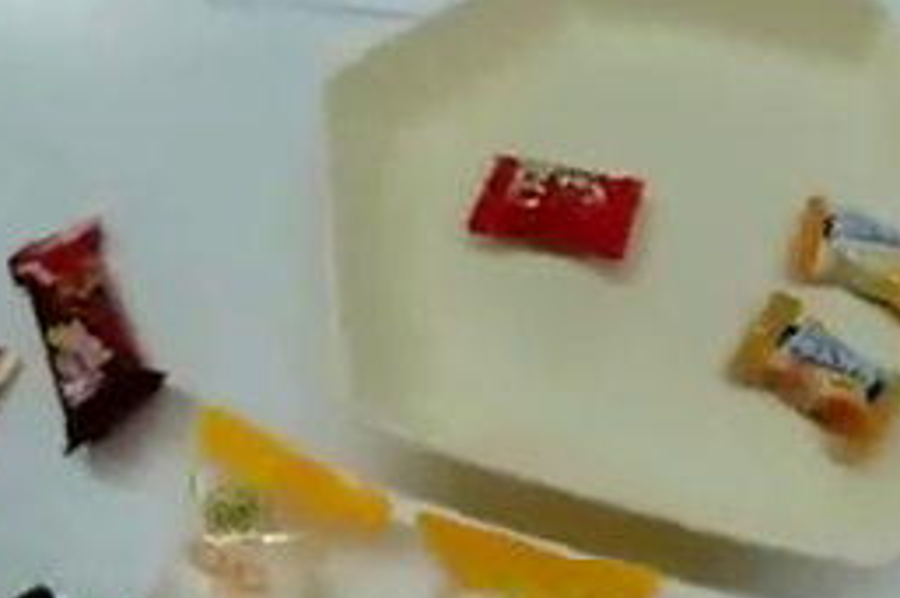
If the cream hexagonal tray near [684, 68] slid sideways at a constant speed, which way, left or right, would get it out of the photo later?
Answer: Left
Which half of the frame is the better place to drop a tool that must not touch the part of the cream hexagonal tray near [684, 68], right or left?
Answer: Left
